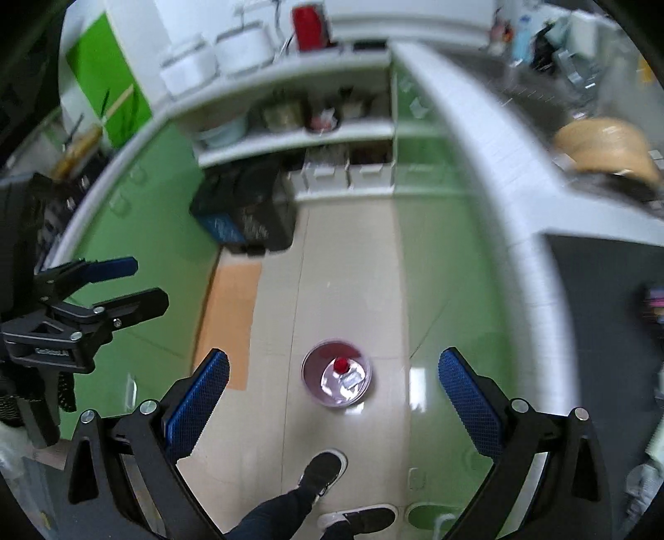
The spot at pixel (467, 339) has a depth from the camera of 10.7in.
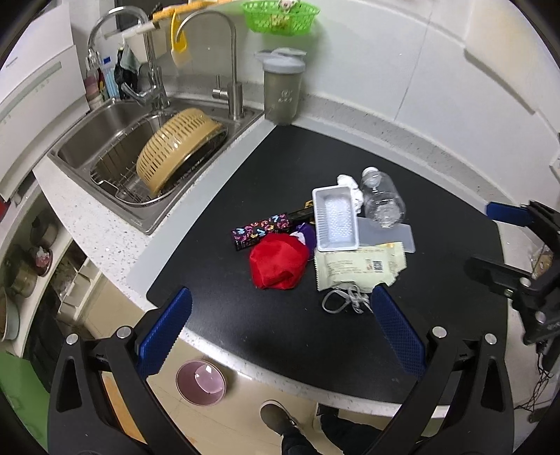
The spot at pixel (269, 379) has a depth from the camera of 7.8in.
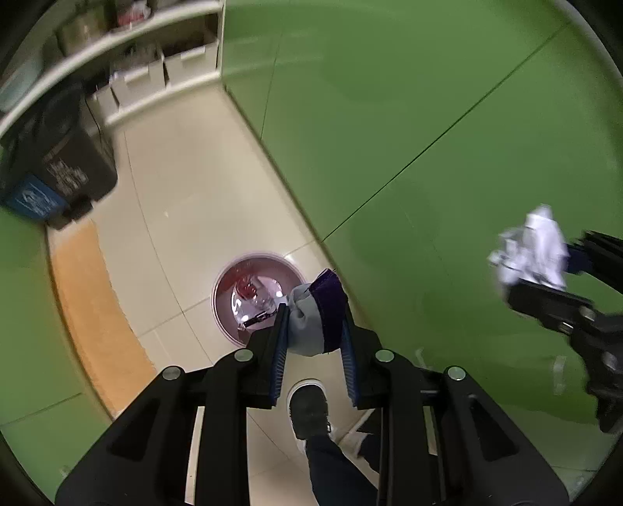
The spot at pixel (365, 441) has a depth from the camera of 22.5in.
